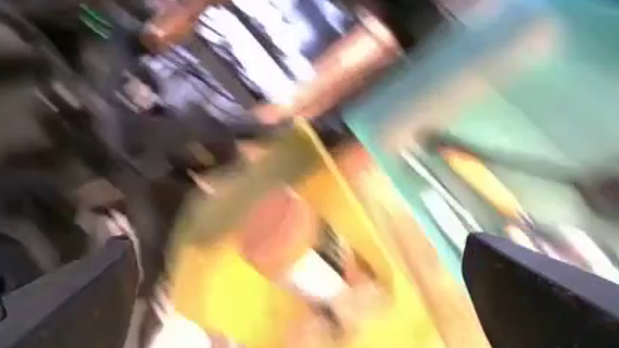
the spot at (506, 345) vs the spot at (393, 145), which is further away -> spot at (393, 145)
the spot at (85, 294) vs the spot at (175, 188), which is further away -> spot at (175, 188)
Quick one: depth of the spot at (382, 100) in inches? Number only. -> 17.5
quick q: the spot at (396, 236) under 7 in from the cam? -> no
